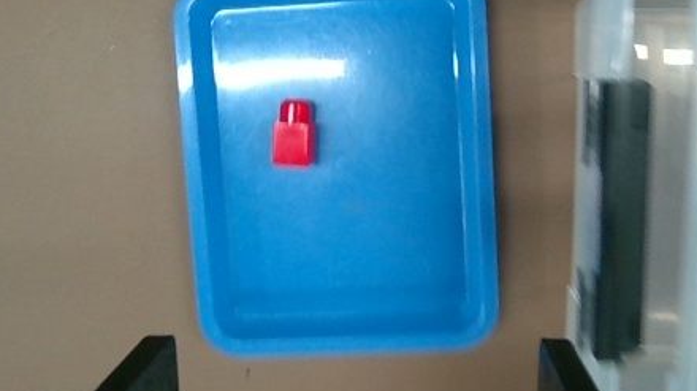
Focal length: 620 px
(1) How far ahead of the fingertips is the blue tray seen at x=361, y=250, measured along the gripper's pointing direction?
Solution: 0.390 meters
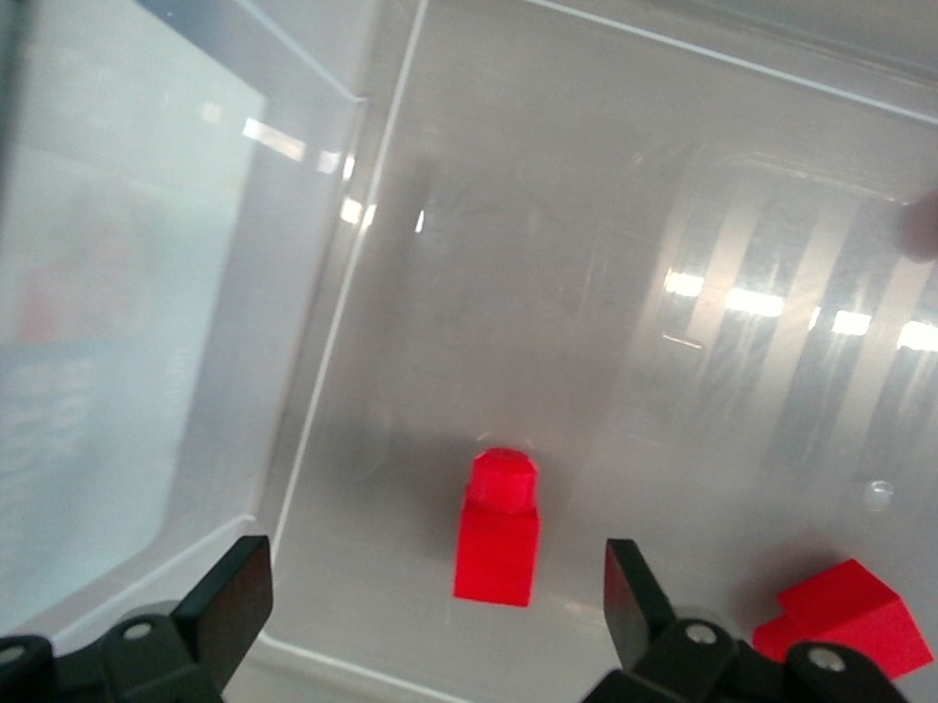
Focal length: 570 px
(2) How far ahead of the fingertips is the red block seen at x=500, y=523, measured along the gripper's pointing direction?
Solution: 0.054 meters
